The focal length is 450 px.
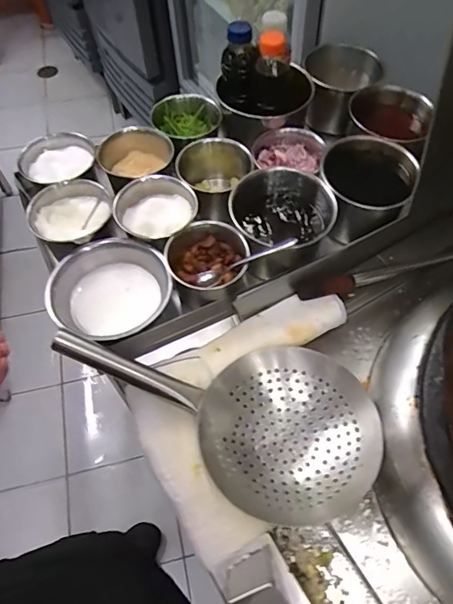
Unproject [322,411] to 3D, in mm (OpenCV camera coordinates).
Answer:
(136, 155, 625)

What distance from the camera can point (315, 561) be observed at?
553 millimetres

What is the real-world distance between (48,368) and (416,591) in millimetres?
1219

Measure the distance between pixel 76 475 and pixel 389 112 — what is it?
1225 millimetres

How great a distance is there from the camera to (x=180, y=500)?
0.549 meters

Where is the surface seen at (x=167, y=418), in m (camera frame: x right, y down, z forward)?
(-0.077, 0.154, 0.592)

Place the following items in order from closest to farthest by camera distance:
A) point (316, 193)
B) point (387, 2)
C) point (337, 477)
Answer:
point (337, 477) → point (316, 193) → point (387, 2)

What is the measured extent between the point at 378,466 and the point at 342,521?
9.9cm

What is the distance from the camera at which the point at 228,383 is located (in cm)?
63.0

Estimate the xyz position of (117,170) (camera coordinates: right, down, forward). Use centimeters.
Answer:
(-19.0, -23.0, 80.4)

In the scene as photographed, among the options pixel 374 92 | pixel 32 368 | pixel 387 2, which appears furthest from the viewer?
pixel 32 368

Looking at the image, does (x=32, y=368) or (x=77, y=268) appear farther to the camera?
(x=32, y=368)

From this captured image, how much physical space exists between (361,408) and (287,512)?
17.3 cm

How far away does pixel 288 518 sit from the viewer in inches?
20.58

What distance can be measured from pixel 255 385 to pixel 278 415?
0.055 meters

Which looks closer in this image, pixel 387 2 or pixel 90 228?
pixel 90 228

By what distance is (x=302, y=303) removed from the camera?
2.230ft

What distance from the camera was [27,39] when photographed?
2.050 m

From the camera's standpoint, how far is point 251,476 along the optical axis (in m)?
0.578

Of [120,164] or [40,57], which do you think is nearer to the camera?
[120,164]

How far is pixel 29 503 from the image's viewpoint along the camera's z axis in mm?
1298

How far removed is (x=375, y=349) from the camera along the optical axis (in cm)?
69.1

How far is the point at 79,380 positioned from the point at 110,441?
0.230 metres
